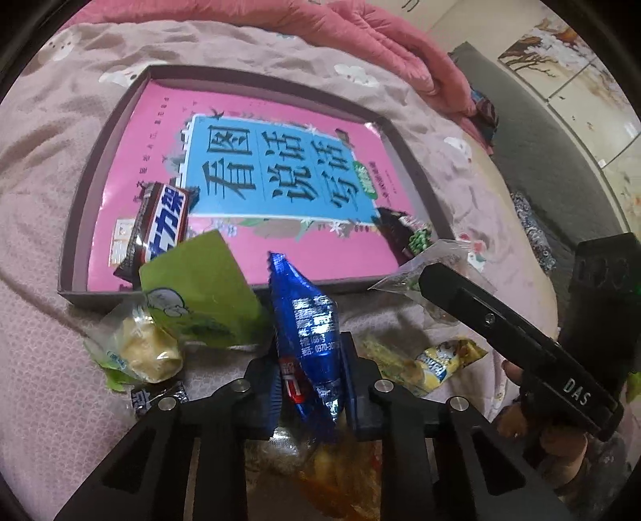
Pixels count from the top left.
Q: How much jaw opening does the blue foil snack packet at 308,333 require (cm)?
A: roughly 2.4 centimeters
